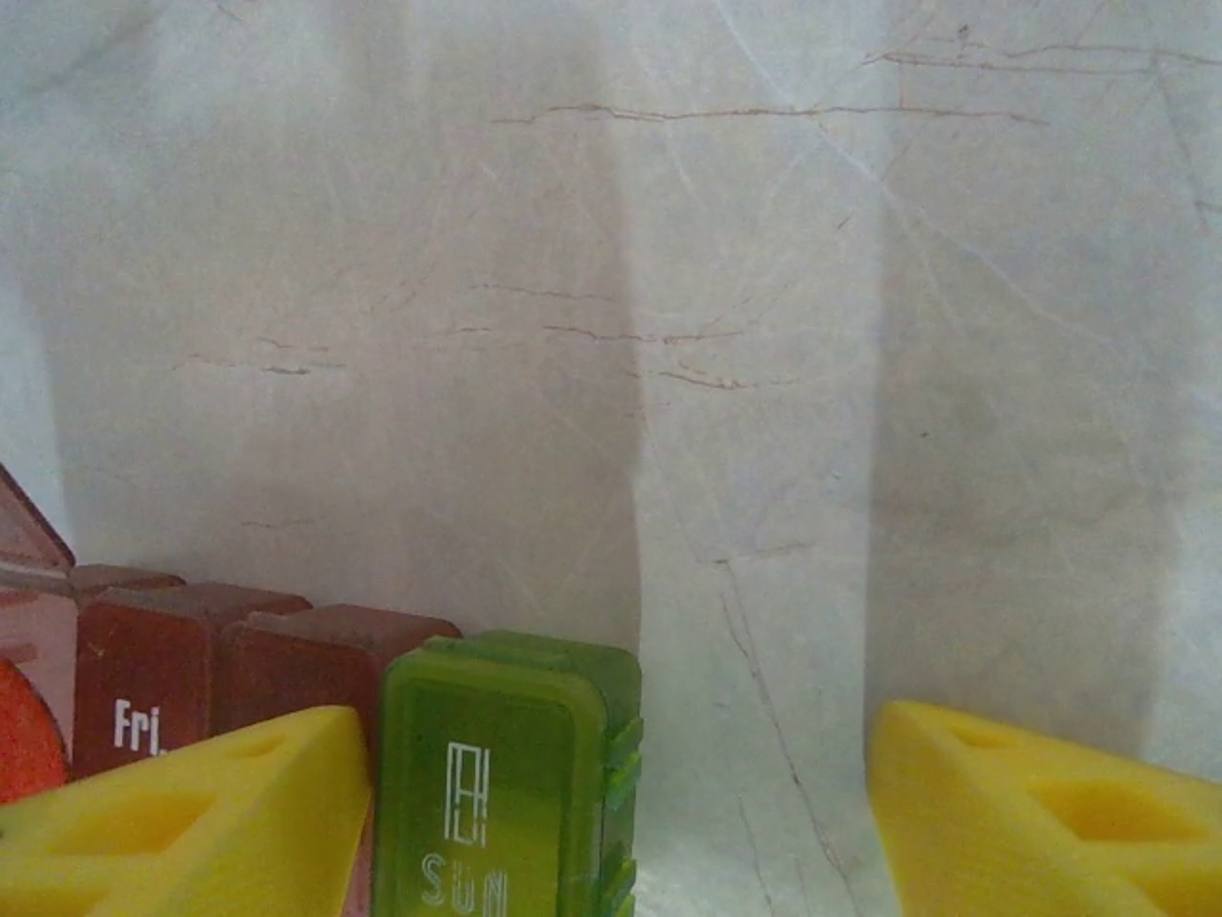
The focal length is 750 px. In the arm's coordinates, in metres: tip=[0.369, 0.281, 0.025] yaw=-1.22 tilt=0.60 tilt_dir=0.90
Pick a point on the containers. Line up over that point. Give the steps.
Containers: pixel (314, 660)
Spot straight below the gripper: (614, 744)
Gap right in the picture ≈ -0.037 m
Gap up in the picture ≈ 0.010 m
Picture right, in the arm's axes = (cos(yaw), sin(yaw)) = (cos(-1.22), sin(-1.22)) = (0.344, -0.939)
Picture up, in the arm's axes = (-sin(yaw), cos(yaw)) = (0.939, 0.344)
Move = gap right * picture right + gap up * picture up = -0.037 * (0.344, -0.939) + 0.010 * (0.939, 0.344) = (-0.003, 0.038) m
Target = tip + move = (0.369, 0.281) + (-0.003, 0.038) = (0.366, 0.319) m
Length of the move = sqrt((-0.003)^2 + 0.038^2) = 0.038 m
Lined up already (within 0.02 m)? 0.038 >= 0.02, so no
